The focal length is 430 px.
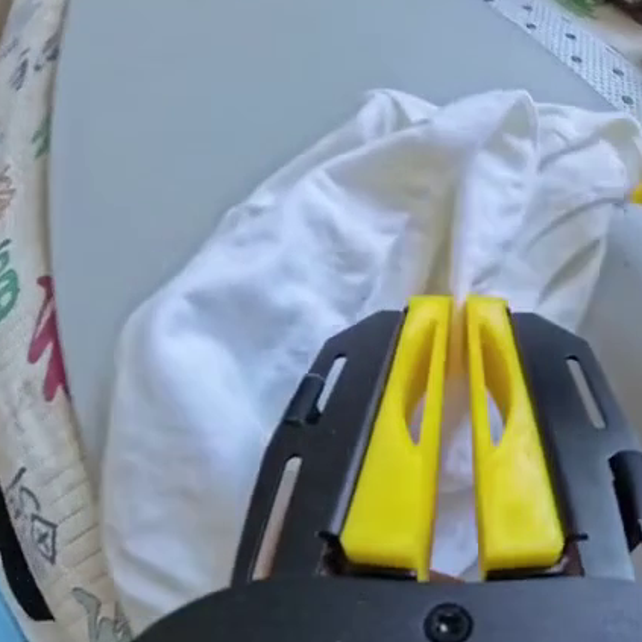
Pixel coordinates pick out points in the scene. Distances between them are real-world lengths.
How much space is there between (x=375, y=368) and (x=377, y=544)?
0.04 metres

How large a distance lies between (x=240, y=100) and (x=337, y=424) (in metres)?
0.37

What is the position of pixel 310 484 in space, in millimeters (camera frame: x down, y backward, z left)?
(30, -76, 3)

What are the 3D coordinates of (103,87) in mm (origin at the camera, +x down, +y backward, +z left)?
(-253, -431, 269)

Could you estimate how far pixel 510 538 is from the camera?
0.193ft

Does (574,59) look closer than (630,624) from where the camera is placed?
No

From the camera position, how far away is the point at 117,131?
0.39m

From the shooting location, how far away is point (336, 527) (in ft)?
0.23

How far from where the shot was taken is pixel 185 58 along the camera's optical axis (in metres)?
0.42

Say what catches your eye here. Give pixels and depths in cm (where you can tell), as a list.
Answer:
- grey mat [226, 20]: 43.6 cm
- white short sleeve shirt [363, 261]

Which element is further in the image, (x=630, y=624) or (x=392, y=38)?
(x=392, y=38)

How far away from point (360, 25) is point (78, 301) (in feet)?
1.25

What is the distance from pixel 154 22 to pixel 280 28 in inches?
7.92

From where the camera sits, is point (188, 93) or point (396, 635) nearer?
point (396, 635)

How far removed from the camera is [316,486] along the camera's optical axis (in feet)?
0.25

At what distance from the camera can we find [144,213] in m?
0.35

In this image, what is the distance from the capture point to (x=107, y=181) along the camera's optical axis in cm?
37.1

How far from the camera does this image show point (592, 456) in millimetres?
64
